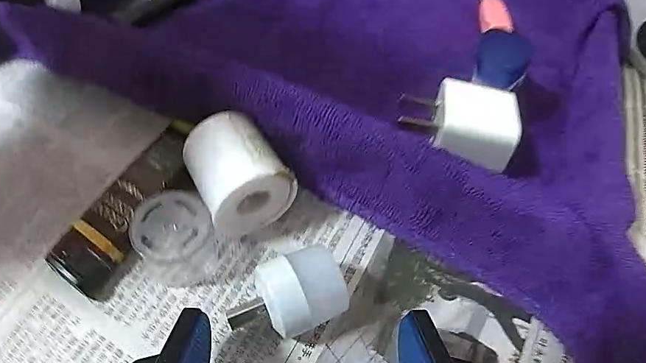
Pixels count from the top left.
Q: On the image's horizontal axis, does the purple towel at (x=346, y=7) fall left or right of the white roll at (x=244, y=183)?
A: right
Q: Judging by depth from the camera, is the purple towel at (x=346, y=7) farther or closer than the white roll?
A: farther
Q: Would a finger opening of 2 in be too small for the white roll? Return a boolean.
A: false
